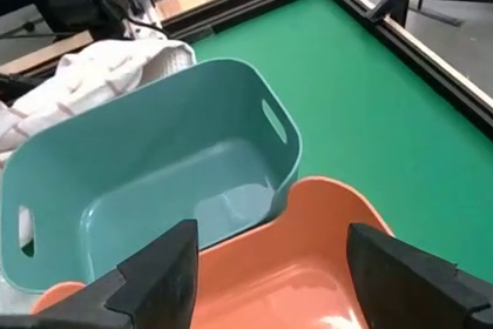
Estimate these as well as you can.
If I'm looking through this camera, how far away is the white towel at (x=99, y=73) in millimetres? 470 millimetres
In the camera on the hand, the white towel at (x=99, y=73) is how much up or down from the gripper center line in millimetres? up 5 millimetres
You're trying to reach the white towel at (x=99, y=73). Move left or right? left
